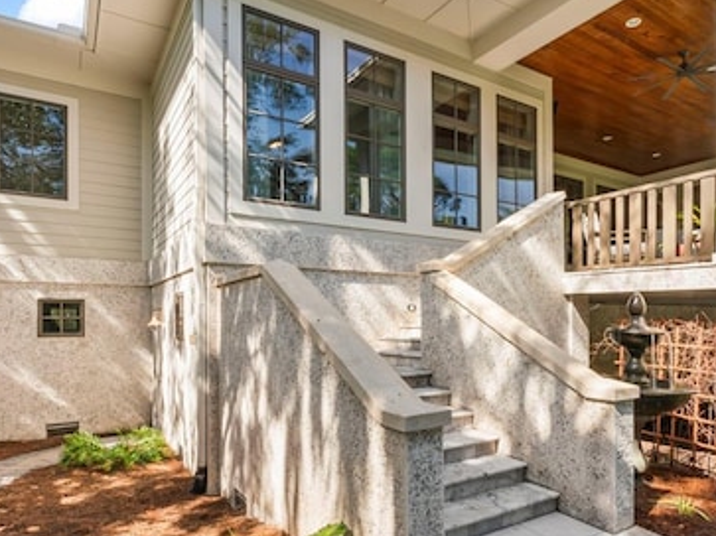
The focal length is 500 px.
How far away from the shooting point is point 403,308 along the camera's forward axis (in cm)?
602

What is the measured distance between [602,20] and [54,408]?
28.9 ft

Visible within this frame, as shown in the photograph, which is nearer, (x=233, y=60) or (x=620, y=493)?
(x=620, y=493)

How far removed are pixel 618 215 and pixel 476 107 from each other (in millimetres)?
2679

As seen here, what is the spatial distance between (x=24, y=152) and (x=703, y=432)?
29.4 ft

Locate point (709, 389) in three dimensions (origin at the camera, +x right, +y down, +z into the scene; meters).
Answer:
(3.36, 1.16, 4.28)

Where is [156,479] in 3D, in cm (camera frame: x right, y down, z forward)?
(-203, 221, 521)

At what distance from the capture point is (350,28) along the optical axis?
6.14 meters

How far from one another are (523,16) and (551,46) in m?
1.03

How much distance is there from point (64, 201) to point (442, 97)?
5.47 metres

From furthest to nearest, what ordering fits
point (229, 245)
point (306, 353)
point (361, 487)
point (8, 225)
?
point (8, 225), point (229, 245), point (306, 353), point (361, 487)

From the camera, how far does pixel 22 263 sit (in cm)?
726

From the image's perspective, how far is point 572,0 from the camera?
5.52 m

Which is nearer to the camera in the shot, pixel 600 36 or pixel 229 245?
pixel 229 245

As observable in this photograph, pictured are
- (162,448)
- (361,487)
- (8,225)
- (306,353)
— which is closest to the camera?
(361,487)

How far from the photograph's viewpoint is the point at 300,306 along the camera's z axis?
11.1 ft

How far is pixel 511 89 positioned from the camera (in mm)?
7434

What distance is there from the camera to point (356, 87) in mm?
6185

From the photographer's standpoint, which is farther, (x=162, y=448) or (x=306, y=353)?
(x=162, y=448)

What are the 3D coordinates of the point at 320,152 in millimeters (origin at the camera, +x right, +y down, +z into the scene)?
(-367, -1252, 5769)

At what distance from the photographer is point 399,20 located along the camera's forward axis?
6.43m

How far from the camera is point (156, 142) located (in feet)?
25.5

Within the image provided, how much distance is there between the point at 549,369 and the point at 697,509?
5.17 ft
